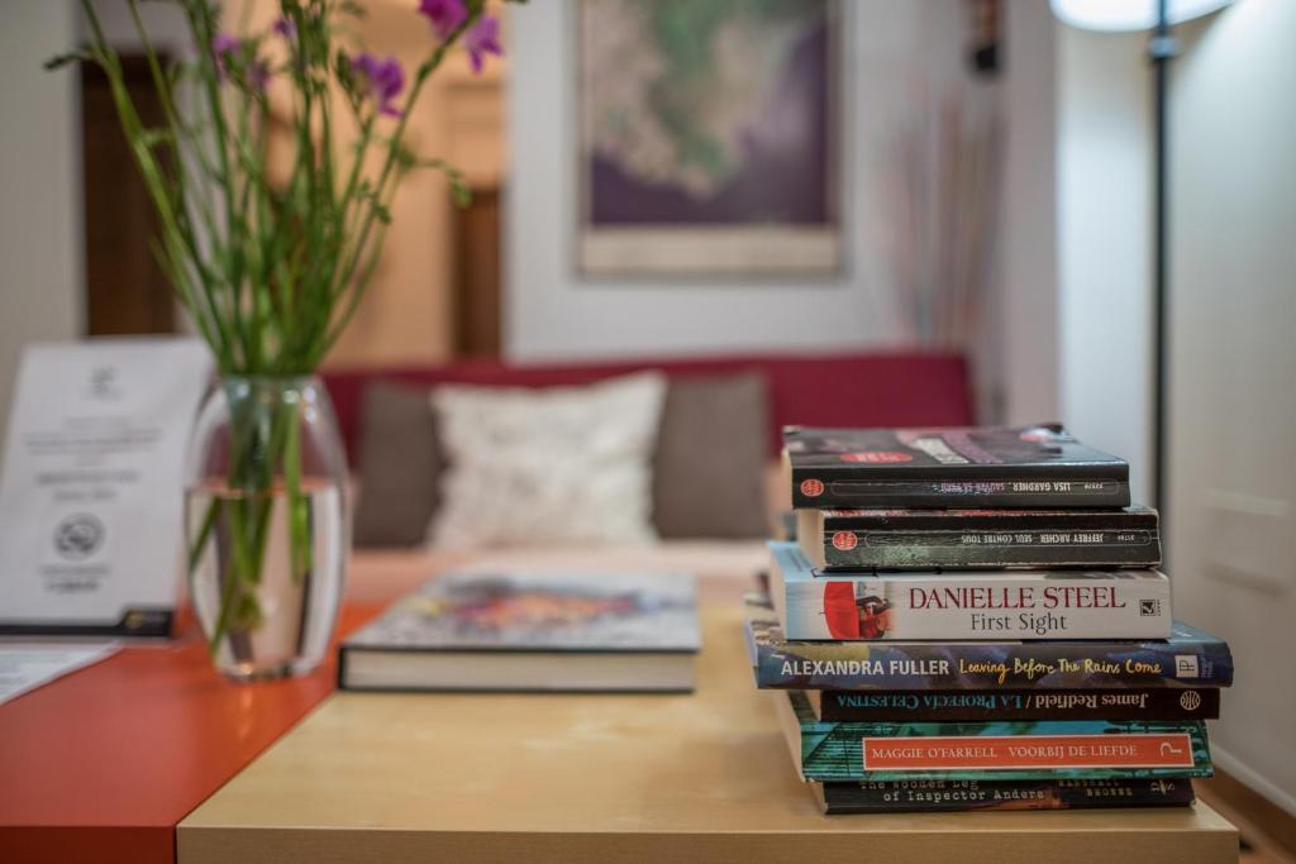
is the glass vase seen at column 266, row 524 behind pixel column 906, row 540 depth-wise Yes
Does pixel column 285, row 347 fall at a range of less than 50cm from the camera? No
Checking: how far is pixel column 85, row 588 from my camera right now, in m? 1.135m
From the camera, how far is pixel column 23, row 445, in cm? 115.9cm
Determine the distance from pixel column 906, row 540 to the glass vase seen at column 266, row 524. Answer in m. 0.458m
